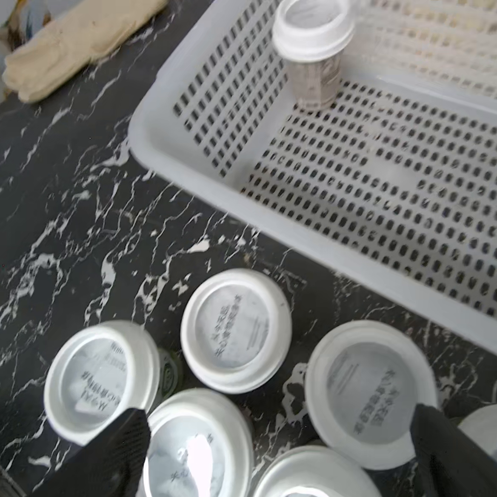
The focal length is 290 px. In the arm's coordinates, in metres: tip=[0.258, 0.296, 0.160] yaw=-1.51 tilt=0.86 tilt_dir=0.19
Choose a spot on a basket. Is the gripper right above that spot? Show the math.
Basket: at (489, 183)
Where the gripper would land: (301, 406)
Gap right in the image ≈ 0.167 m
Gap up in the image ≈ 0.167 m
Image right, in the arm's axes = (cos(yaw), sin(yaw)) = (cos(-1.51), sin(-1.51)) = (0.061, -0.998)
Image up, in the arm's axes = (-sin(yaw), cos(yaw)) = (0.998, 0.061)
Move = gap right · image right + gap up · image up = 0.167 · (0.061, -0.998) + 0.167 · (0.998, 0.061) = (0.177, -0.156) m
New position = tip + move = (0.258, 0.296) + (0.177, -0.156) = (0.435, 0.140) m
Distance to move = √(0.177² + (-0.156)²) = 0.236 m
Lined up (within 0.02 m)? 0.236 ≥ 0.02, so no
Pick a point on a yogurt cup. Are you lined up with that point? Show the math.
Yogurt cup: at (370, 376)
Where the gripper would land: (301, 406)
Gap right in the image ≈ 0.040 m
Gap up in the image ≈ 0.015 m
Image right, in the arm's axes = (cos(yaw), sin(yaw)) = (cos(-1.51), sin(-1.51)) = (0.061, -0.998)
Image up, in the arm's axes = (-sin(yaw), cos(yaw)) = (0.998, 0.061)
Move = gap right · image right + gap up · image up = 0.040 · (0.061, -0.998) + 0.015 · (0.998, 0.061) = (0.017, -0.039) m
New position = tip + move = (0.258, 0.296) + (0.017, -0.039) = (0.275, 0.257) m
Distance to move = √(0.017² + (-0.039)²) = 0.043 m
Lined up (within 0.02 m)? 0.043 ≥ 0.02, so no
